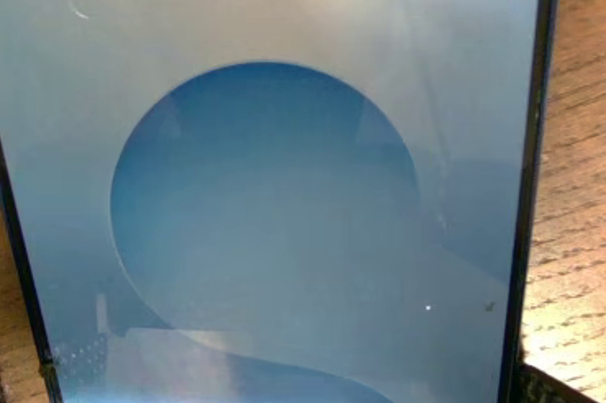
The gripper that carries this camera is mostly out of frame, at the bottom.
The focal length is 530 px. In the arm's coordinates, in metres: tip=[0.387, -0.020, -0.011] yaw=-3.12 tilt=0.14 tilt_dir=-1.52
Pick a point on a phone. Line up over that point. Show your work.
Phone: at (257, 69)
Going straight down, the gripper lands at: (244, 390)
Offset right in the picture ~ 0.001 m
Offset up in the picture ~ 0.056 m
Picture right, in the arm's axes = (cos(yaw), sin(yaw)) = (cos(-3.12), sin(-3.12)) = (-1.000, -0.022)
Picture up, in the arm's axes = (-sin(yaw), cos(yaw)) = (0.022, -1.000)
Move = offset right * picture right + offset up * picture up = 0.001 * (-1.000, -0.022) + 0.056 * (0.022, -1.000) = (0.000, -0.056) m
Target = tip + move = (0.387, -0.020) + (0.000, -0.056) = (0.387, -0.076) m
Length of the move = sqrt(0.000**2 + (-0.056)**2) = 0.056 m
Already lined up (within 0.02 m)? 0.056 >= 0.02, so no
